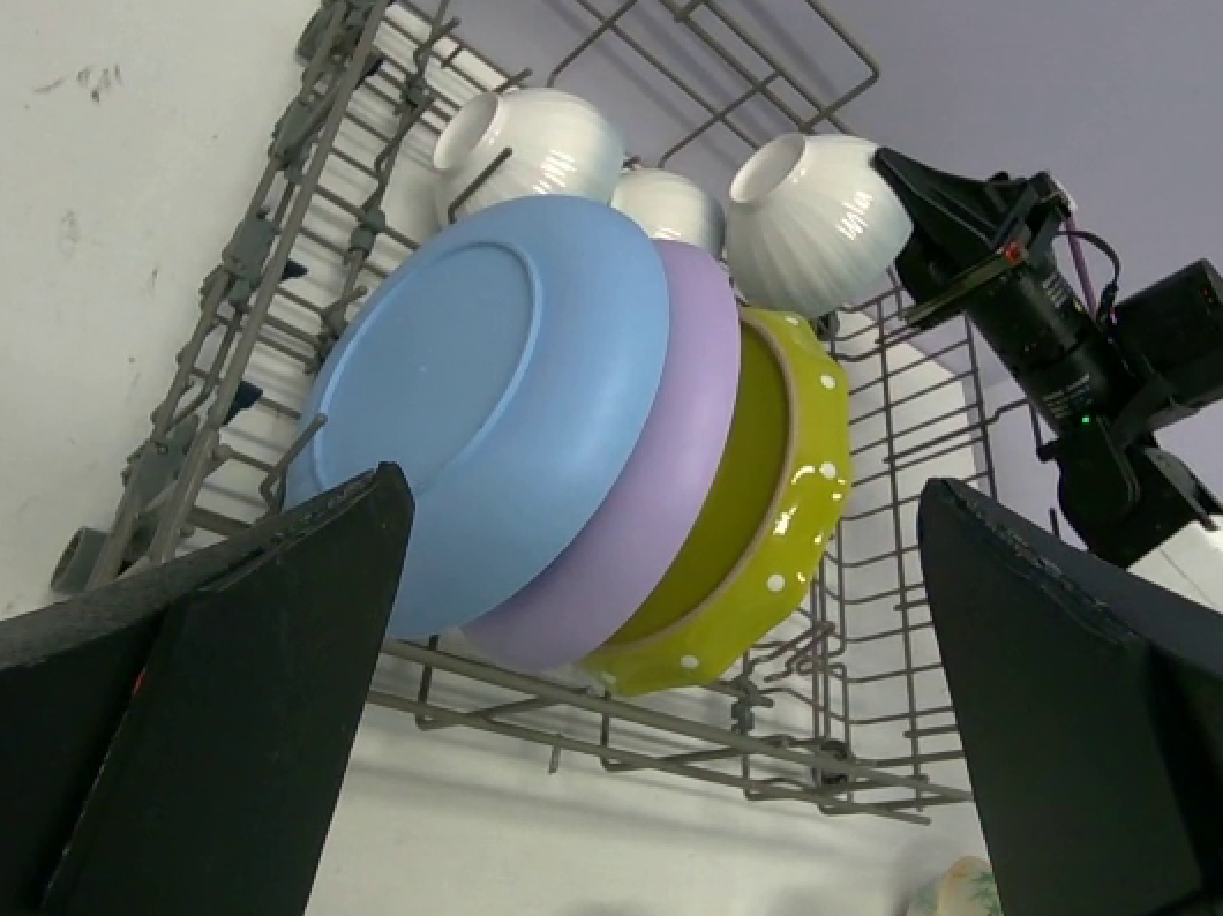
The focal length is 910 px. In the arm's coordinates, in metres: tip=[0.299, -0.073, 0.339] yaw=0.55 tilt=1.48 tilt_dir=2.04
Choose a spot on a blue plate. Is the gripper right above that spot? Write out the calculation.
Blue plate: pixel (497, 370)
Where the gripper would land: (72, 743)
Gap right in the image ≈ 0.051 m
Gap up in the image ≈ 0.113 m
Image right, in the arm's axes = (cos(yaw), sin(yaw)) = (cos(0.55), sin(0.55)) = (0.853, 0.523)
Image up, in the arm's axes = (-sin(yaw), cos(yaw)) = (-0.523, 0.853)
Move = gap right * image right + gap up * image up = 0.051 * (0.853, 0.523) + 0.113 * (-0.523, 0.853) = (-0.016, 0.123) m
New position = tip + move = (0.299, -0.073) + (-0.016, 0.123) = (0.283, 0.050) m
Distance to move = sqrt((-0.016)^2 + 0.123^2) = 0.124 m
Lined up (within 0.02 m)? 0.124 >= 0.02, so no
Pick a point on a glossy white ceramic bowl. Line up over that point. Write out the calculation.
Glossy white ceramic bowl: pixel (661, 201)
Where the gripper would land: (72, 743)
Gap right in the image ≈ 0.171 m
Gap up in the image ≈ 0.315 m
Image right, in the arm's axes = (cos(yaw), sin(yaw)) = (cos(0.55), sin(0.55)) = (0.853, 0.523)
Image up, in the arm's axes = (-sin(yaw), cos(yaw)) = (-0.523, 0.853)
Move = gap right * image right + gap up * image up = 0.171 * (0.853, 0.523) + 0.315 * (-0.523, 0.853) = (-0.019, 0.358) m
New position = tip + move = (0.299, -0.073) + (-0.019, 0.358) = (0.280, 0.285) m
Distance to move = sqrt((-0.019)^2 + 0.358^2) = 0.359 m
Already lined up (within 0.02 m)? 0.359 >= 0.02, so no
